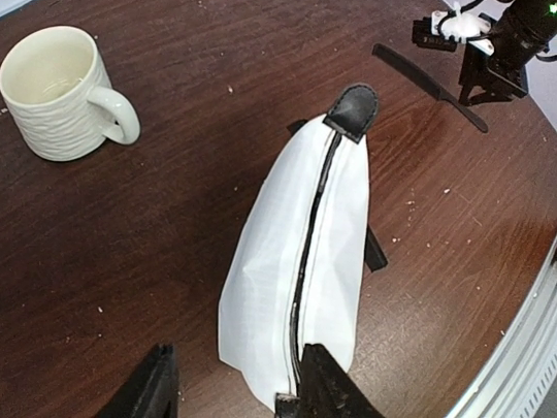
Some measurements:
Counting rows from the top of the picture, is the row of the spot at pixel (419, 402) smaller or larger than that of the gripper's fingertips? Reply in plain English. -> The row number is larger for the spot at pixel (419, 402).
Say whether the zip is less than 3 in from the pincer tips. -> No.
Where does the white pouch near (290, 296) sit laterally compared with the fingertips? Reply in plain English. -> Estimate: 1.2 in to the right.
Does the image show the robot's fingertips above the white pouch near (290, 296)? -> No.
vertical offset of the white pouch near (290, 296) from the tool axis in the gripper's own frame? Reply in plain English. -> Shift 2.4 in down.
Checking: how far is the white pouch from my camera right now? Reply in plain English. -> 8.0 in, roughly.
